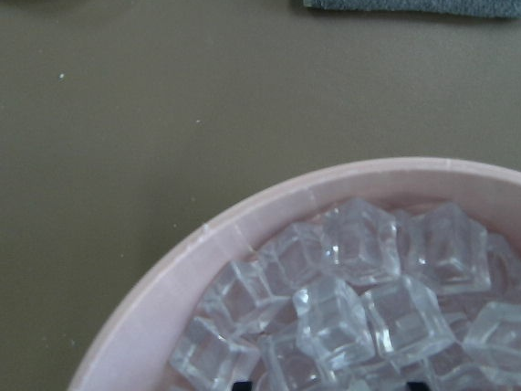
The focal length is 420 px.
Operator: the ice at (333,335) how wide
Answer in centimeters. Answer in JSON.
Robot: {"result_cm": 2.4}
